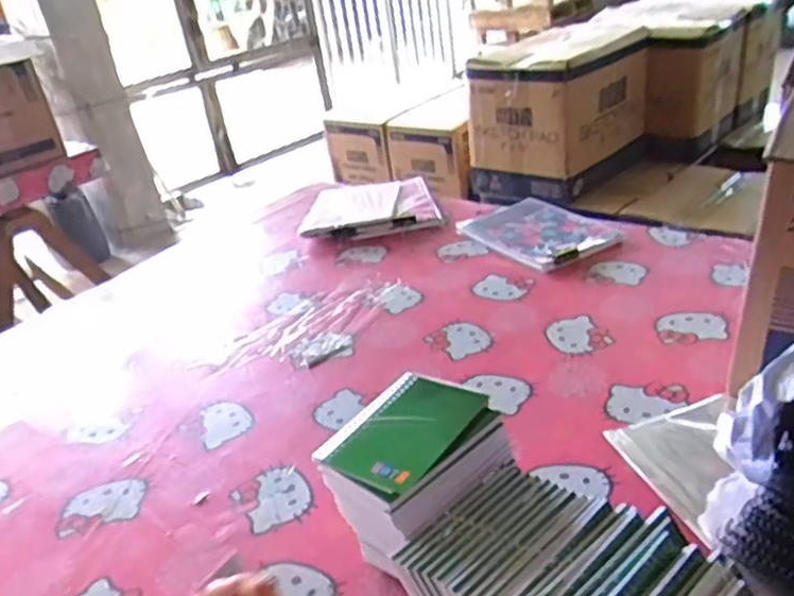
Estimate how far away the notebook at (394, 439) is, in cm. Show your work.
Endpoints: (315, 459), (495, 411)
True size ~ 15.2 cm
Size in the image = sqrt((495 - 315)**2 + (459 - 411)**2) = 186 px
Focal length ~ 720 px
Depth = focal length * true size / size in the image = 720 * 15.2 / 186 = 58.8 cm
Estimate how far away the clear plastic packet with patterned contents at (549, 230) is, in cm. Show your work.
Endpoints: (457, 225), (622, 240)
True size ~ 25.9 cm
Size in the image = sqrt((622 - 457)**2 + (240 - 225)**2) = 166 px
Depth = focal length * true size / size in the image = 720 * 25.9 / 166 = 112.3 cm
